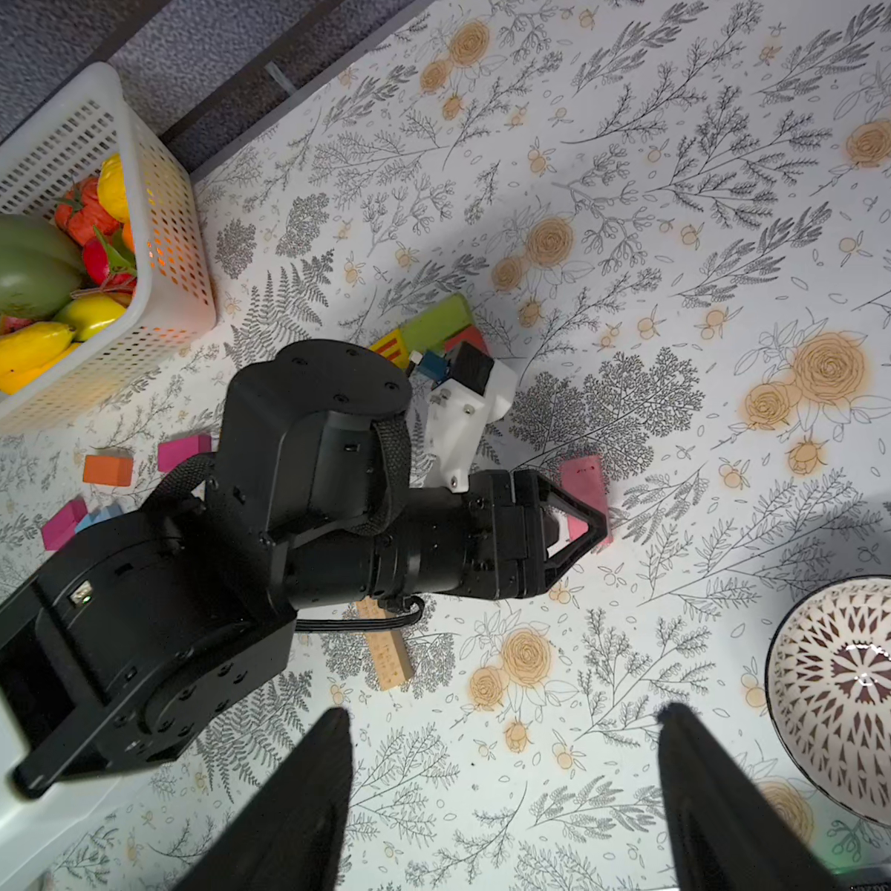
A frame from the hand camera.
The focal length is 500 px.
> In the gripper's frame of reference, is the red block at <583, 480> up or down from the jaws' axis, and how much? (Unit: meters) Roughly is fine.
The TCP, moving up or down in the gripper's frame to center on the red block at <583, 480>, needs to go 0.10 m down.
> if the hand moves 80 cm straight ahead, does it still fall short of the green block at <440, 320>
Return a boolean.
False
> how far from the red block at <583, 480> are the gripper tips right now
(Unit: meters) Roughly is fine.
The fingertips are 0.29 m from the red block at <583, 480>.
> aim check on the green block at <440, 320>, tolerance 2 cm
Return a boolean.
False
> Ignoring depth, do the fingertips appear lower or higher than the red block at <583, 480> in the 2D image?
In the 2D image, the fingertips appear lower than the red block at <583, 480>.
